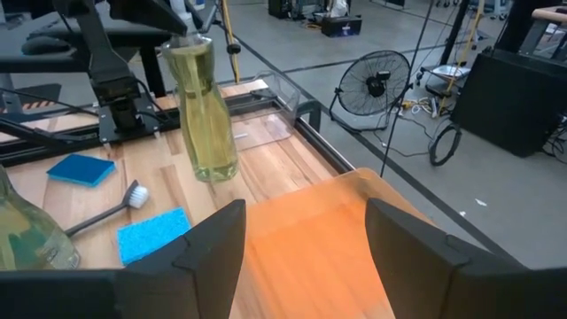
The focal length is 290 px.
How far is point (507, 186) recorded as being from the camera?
70.12 inches

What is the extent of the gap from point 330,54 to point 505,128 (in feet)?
6.934

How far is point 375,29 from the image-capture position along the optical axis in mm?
4374

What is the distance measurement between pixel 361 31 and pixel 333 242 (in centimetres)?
450.7

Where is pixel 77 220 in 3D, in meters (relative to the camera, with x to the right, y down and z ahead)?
(-0.342, 0.099, 0.477)

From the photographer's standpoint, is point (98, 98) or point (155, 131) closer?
point (98, 98)

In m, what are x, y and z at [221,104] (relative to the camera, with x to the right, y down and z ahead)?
(-0.080, -0.077, 0.389)

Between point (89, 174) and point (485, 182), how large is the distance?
208.4 centimetres

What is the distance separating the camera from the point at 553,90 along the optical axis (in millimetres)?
1718

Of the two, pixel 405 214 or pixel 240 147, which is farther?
pixel 240 147

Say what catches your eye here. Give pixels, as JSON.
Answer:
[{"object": "clear bin", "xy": [267, 128]}]

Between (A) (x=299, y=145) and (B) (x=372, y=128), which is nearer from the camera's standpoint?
(A) (x=299, y=145)

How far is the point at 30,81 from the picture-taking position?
8.770ft

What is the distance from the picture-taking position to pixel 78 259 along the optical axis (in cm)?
41.5

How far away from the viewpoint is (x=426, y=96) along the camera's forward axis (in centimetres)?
267.2

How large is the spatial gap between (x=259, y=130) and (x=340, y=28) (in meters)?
3.920

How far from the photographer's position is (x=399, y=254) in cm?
8.2

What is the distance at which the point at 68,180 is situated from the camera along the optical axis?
54.3 cm
